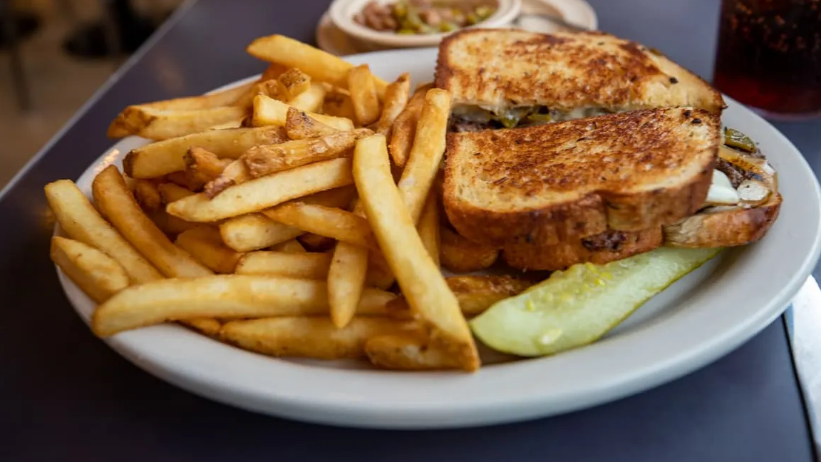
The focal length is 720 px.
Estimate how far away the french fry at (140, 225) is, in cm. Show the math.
Edge pixels: (98, 173), (193, 277)
Real size ≈ 5.2 cm
Size in the image = √((193 - 98)² + (277 - 173)²) = 141 px
Depth = focal length · real size / size in the image = 720 · 5.2 / 141 = 26.6 cm
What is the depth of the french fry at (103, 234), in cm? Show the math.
Edge pixels: (47, 184), (142, 283)
Real size ≈ 5.0 cm
Size in the image = √((142 - 47)² + (283 - 184)²) = 137 px
Depth = focal length · real size / size in the image = 720 · 5.0 / 137 = 26.3 cm
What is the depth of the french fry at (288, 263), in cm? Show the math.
Edge pixels: (237, 263), (328, 266)
Real size ≈ 3.2 cm
Size in the image = √((328 - 237)² + (266 - 263)²) = 91 px
Depth = focal length · real size / size in the image = 720 · 3.2 / 91 = 25.3 cm
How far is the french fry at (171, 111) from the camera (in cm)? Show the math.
Edge pixels: (108, 130), (248, 103)
Real size ≈ 6.5 cm
Size in the image = √((248 - 108)² + (130 - 103)²) = 143 px
Depth = focal length · real size / size in the image = 720 · 6.5 / 143 = 32.7 cm
